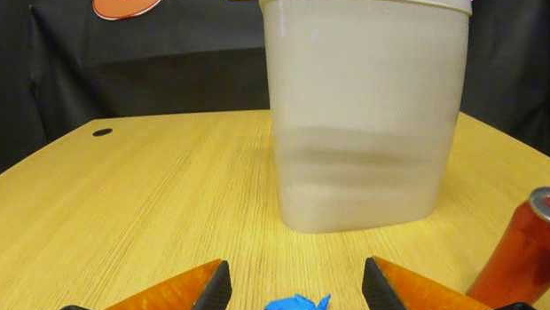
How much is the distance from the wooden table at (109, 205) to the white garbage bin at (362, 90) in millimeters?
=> 310 mm.
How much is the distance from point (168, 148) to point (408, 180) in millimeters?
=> 386 mm.
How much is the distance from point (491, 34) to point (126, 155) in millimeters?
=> 978 mm.
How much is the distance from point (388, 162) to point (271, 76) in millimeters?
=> 124 mm.
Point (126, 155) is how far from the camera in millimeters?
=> 443 mm.
